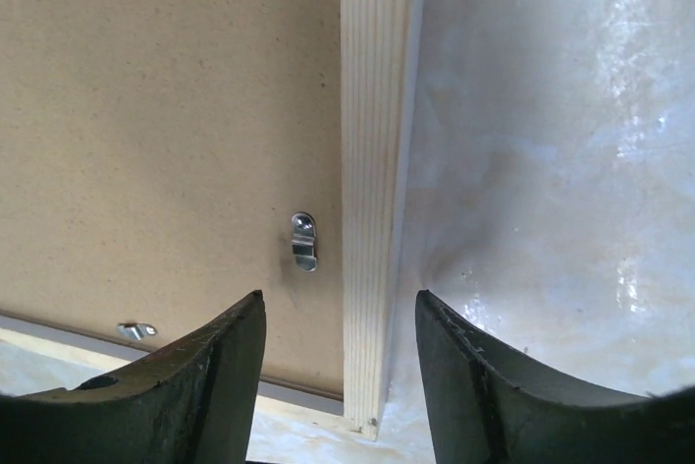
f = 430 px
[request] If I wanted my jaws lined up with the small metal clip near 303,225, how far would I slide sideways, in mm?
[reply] left 12
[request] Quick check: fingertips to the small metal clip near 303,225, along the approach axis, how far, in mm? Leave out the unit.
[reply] 14
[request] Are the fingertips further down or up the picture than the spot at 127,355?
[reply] up
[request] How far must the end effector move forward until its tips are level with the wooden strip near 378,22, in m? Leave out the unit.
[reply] 0.017
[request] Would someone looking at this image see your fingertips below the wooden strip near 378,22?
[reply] yes
